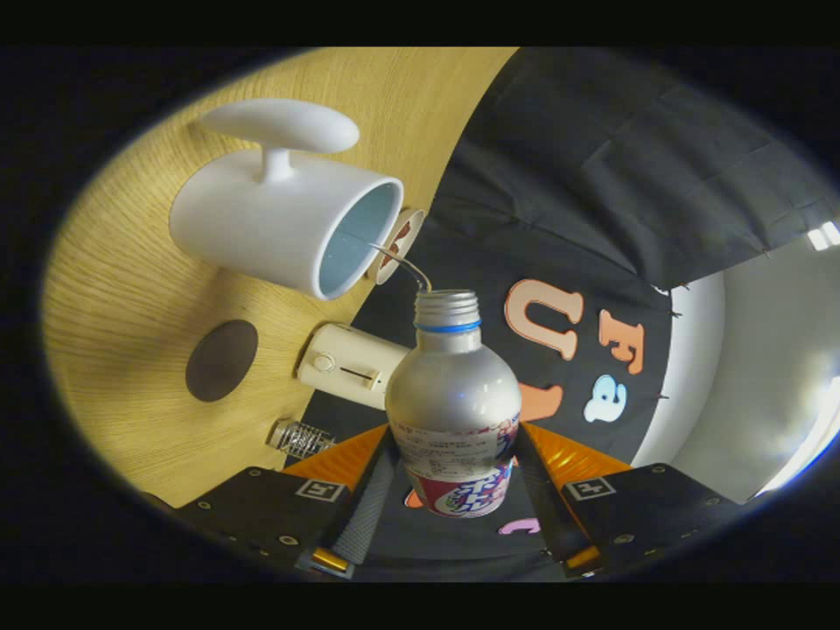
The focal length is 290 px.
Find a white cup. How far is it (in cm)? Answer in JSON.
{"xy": [279, 215], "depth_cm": 7.8}
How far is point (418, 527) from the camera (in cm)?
63.6
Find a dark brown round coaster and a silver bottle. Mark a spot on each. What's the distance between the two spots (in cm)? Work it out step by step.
Dark brown round coaster: at (220, 360), depth: about 17.9 cm
Silver bottle: at (454, 399), depth: about 10.6 cm
Offset in the image plane: about 19.2 cm
Depth offset = 17.9 - 10.6 = 7.3 cm
Straight-line distance = sqrt(offset in the image plane^2 + depth offset^2) = sqrt(19.2^2 + 7.3^2) = 20.5 cm
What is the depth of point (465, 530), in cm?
66.0
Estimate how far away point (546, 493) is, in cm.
8.2
